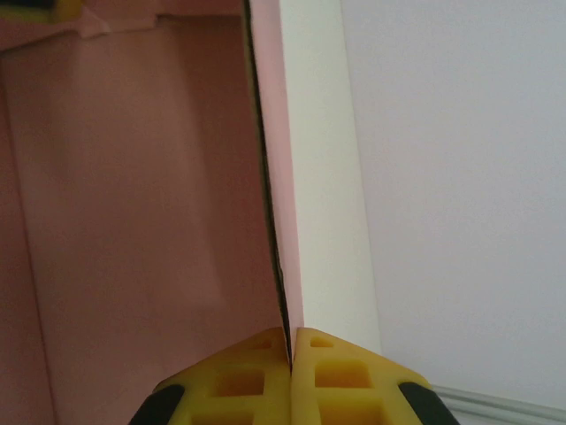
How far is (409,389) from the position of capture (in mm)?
61

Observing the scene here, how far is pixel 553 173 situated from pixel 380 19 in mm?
291

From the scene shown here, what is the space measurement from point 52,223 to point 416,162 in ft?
1.523

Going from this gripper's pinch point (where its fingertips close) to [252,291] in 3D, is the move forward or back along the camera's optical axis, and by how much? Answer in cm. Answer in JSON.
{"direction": "forward", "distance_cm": 2.8}

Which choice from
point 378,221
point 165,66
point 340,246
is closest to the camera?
point 165,66

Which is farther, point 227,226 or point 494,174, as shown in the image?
point 494,174

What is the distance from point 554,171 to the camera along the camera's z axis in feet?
1.376

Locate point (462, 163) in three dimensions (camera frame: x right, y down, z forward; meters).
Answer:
(0.241, -0.066, 0.466)

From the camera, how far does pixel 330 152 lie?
420 mm

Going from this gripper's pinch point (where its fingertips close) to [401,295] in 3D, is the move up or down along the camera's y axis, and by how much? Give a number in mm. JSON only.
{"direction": "down", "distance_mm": 102}

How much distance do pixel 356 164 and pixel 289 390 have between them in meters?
0.491

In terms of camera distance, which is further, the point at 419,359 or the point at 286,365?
the point at 419,359

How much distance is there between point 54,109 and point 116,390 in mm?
110

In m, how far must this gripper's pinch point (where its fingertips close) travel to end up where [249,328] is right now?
0.032

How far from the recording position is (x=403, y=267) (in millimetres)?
556

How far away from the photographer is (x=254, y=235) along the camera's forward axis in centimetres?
12.0

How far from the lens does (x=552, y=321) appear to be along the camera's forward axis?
471 mm

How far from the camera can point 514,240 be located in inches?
18.31

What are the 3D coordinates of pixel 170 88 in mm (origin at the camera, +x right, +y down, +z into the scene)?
(-39, -42, 118)

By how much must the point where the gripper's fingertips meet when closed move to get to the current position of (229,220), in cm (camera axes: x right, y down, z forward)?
(-2.0, -3.3, 2.7)

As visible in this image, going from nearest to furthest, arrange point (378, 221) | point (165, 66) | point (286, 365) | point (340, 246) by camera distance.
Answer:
point (286, 365) < point (165, 66) < point (340, 246) < point (378, 221)

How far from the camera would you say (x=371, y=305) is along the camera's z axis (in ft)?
1.930

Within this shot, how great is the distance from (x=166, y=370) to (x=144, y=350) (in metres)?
0.011

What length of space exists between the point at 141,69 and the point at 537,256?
1.723ft

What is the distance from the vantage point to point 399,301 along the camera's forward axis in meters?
0.575

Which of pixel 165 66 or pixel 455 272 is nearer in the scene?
pixel 165 66

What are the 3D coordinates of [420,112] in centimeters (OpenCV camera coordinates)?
(18.5, -13.6, 46.8)
